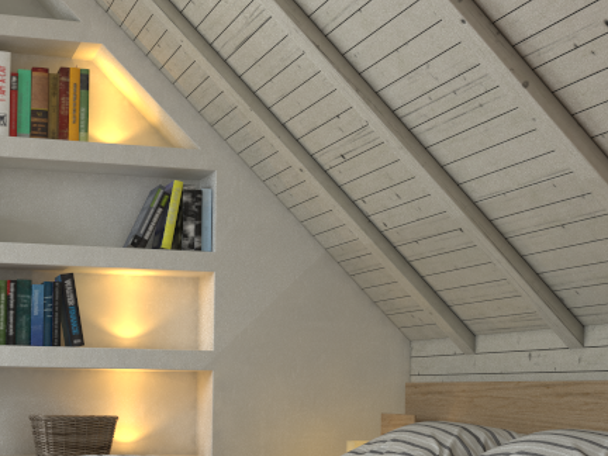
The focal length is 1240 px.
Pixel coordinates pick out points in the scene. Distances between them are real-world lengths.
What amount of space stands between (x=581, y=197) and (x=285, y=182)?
1.38 m

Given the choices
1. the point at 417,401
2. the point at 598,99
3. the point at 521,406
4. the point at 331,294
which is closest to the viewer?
the point at 598,99

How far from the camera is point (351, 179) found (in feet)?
11.7

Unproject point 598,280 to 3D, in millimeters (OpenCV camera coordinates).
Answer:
(694, 128, 2972)

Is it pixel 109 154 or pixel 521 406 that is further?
pixel 109 154

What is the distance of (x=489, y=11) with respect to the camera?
2.51 meters

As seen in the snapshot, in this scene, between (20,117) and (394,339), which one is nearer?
(20,117)

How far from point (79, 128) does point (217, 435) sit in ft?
3.54

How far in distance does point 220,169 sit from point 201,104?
22cm

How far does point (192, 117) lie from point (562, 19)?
6.21 feet

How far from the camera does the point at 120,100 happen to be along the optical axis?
13.8 ft

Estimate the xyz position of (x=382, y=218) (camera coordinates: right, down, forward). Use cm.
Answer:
(22, -2, 363)

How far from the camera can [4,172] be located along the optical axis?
404 cm

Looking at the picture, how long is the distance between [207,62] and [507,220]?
1036 mm

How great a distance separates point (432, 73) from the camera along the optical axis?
9.29 feet

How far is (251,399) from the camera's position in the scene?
4009 mm

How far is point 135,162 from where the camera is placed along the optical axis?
3981 mm

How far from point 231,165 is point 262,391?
2.46 ft

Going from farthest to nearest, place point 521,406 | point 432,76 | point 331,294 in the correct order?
point 331,294
point 521,406
point 432,76

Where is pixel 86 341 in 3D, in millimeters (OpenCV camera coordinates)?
(-722, 375, 4056)

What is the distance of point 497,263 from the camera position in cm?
320

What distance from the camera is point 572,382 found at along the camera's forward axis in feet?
9.96

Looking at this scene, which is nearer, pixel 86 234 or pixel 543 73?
pixel 543 73
